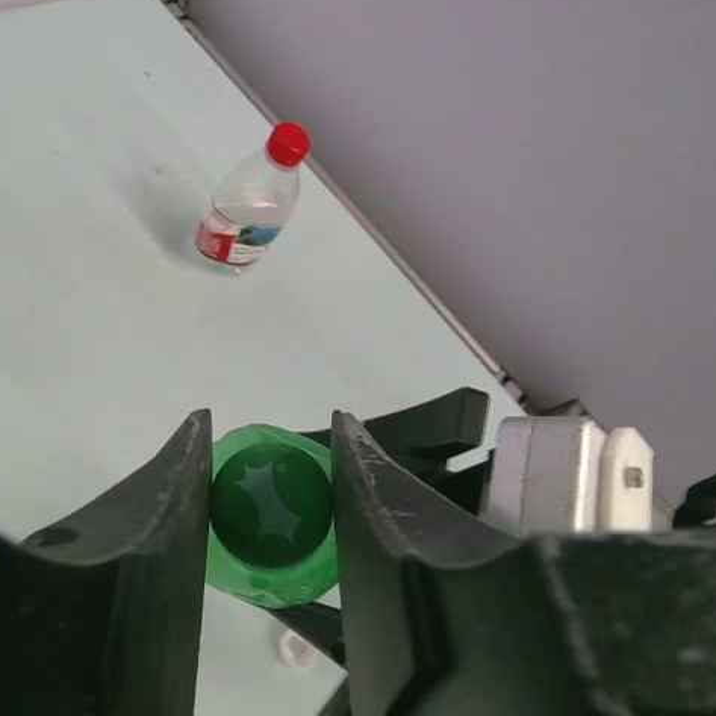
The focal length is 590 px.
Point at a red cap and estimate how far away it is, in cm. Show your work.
Position in the image: (288, 144)
Edge pixels: (278, 164), (297, 126)
Span in pixels = sqrt((297 - 278)^2 + (164 - 126)^2) = 42 px
Real span: about 3.2 cm
Depth = focal length * real span / span in pixels = 590 * 3.2 / 42 = 45.0 cm
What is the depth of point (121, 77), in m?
0.639
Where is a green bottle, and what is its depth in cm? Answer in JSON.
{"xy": [271, 556], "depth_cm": 13.1}
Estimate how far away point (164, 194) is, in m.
0.597
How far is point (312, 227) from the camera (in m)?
0.661
